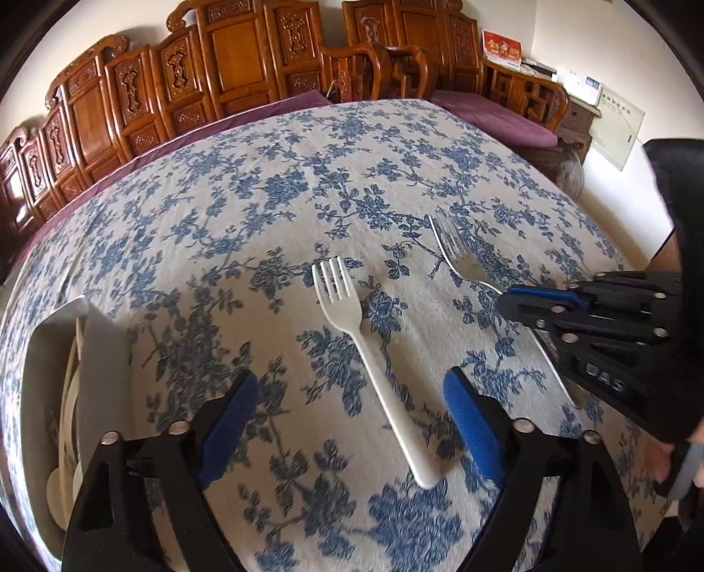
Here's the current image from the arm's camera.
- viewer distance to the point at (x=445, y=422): 13.6cm.
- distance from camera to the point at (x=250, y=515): 10.7cm.
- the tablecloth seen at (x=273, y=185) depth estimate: 26.9cm.
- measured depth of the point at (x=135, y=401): 14.0cm.
